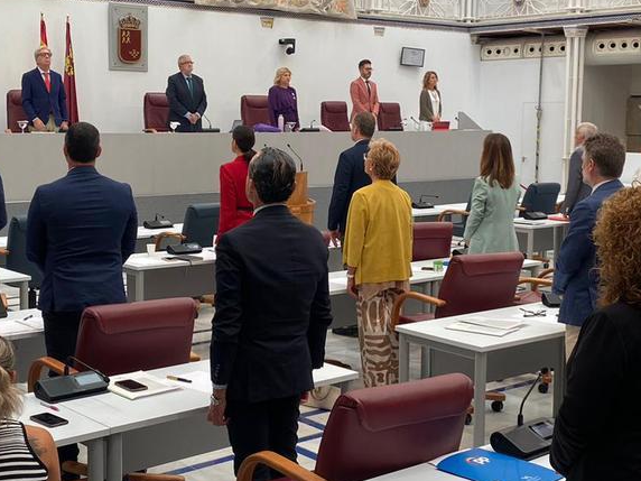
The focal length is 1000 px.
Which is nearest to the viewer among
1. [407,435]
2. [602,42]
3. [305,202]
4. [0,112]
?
[407,435]

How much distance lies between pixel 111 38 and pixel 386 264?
30.4ft

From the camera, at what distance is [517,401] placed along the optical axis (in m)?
6.28

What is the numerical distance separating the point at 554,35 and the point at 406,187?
5.93 m

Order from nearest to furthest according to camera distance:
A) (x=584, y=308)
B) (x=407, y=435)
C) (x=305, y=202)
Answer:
(x=407, y=435) < (x=584, y=308) < (x=305, y=202)

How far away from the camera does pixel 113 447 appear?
11.3ft

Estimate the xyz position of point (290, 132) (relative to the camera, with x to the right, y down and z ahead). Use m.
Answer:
(-0.38, -1.37, 12.63)

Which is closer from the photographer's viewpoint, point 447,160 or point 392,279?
point 392,279

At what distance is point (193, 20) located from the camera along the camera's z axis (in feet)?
47.3

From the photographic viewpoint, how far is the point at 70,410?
3.55m

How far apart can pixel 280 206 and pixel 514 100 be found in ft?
50.8

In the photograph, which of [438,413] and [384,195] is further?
[384,195]

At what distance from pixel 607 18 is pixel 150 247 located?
10.3 m

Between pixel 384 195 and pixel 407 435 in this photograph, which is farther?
pixel 384 195

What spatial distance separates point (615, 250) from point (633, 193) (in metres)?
0.17

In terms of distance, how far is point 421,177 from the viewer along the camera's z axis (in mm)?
14041

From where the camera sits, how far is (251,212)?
22.7 ft

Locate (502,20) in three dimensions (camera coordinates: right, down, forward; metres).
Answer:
(3.24, -3.91, 17.67)

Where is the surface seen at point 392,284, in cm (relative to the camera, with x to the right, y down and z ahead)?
(41, 25, 559)

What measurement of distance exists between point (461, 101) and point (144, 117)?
22.8 ft

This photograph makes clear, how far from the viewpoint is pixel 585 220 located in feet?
14.7

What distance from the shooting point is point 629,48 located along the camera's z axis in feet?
54.4

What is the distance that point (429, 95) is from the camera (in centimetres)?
1490
